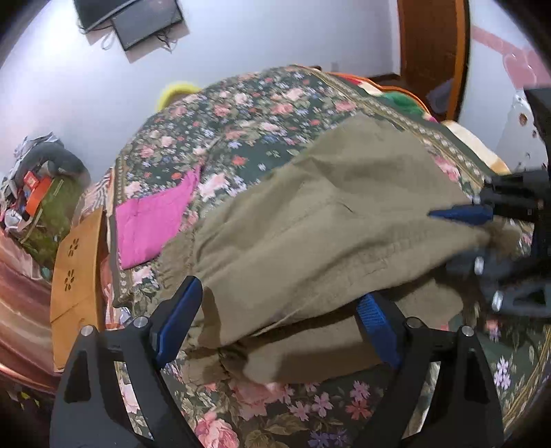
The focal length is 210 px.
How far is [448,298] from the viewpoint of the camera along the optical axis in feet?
0.338

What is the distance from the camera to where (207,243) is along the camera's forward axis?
7.45 inches

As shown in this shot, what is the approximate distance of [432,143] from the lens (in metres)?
0.264

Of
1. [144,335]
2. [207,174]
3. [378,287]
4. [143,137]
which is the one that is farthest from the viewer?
[143,137]

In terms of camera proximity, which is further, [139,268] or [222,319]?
[139,268]

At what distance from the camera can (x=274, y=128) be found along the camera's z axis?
1.290ft

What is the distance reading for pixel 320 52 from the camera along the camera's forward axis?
4.161ft

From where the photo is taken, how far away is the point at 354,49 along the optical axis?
1316 mm

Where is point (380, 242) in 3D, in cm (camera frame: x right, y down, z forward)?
(5.9, 1.2, 11.0)

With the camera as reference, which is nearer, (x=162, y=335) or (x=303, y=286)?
(x=162, y=335)

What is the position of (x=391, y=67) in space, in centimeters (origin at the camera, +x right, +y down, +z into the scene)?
(122.9, -167.5, 157.6)

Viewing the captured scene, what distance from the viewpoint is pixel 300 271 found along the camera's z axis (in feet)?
0.354

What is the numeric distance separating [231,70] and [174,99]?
0.429 meters

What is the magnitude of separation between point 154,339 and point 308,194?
0.149 meters

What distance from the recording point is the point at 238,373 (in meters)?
0.125

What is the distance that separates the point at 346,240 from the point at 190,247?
0.529 ft

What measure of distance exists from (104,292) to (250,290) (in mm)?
542

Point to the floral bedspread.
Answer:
(241, 114)
